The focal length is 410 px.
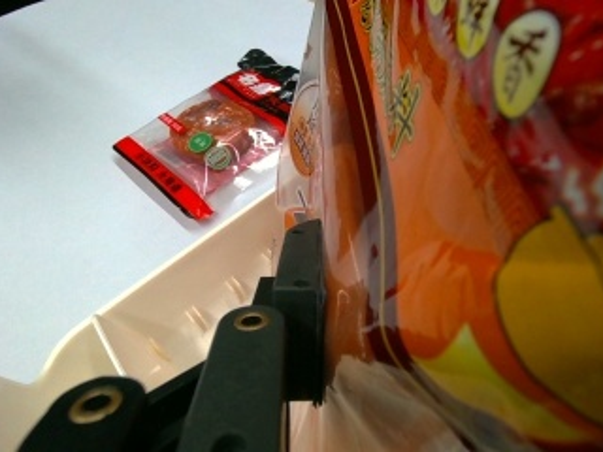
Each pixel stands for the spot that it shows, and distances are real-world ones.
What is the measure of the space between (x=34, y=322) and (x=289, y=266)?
217 millimetres

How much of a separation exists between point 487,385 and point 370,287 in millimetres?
27

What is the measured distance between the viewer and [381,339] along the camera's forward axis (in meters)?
0.065

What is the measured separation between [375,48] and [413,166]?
2.9 cm

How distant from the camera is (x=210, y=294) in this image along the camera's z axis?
216mm

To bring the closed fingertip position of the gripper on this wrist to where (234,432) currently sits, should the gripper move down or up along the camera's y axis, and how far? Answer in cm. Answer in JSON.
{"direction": "down", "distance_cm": 1.9}

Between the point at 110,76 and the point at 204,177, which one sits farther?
the point at 110,76

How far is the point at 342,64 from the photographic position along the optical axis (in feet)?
0.297

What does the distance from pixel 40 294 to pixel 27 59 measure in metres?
0.307

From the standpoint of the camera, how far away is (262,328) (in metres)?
0.075

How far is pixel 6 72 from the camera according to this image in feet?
1.397

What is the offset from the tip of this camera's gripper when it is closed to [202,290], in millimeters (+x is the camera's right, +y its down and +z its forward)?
(-67, 25, 101)

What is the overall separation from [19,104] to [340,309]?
423 millimetres

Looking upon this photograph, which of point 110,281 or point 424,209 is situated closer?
point 424,209

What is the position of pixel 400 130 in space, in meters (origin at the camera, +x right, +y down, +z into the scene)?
(0.017, -0.016, 0.068)

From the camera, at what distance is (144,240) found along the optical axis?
0.273m

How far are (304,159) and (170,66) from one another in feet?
1.041

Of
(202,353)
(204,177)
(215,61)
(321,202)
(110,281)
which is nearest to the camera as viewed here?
(321,202)

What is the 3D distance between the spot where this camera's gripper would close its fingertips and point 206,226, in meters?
0.179

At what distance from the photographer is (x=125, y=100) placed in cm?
37.3

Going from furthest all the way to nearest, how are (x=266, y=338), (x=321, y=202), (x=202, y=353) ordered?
(x=202, y=353) → (x=321, y=202) → (x=266, y=338)

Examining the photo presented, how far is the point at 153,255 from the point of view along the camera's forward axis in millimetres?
264

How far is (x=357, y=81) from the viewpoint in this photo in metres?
0.084

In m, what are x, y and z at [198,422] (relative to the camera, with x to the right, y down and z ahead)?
(-0.014, 0.026, 0.055)

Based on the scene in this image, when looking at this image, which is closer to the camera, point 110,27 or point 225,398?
point 225,398

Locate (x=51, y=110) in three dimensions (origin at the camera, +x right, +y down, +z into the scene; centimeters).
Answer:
(-22.1, -10.3, 37.8)

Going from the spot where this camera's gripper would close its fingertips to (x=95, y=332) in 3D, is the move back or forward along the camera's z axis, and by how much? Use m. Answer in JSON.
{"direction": "forward", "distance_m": 0.067}
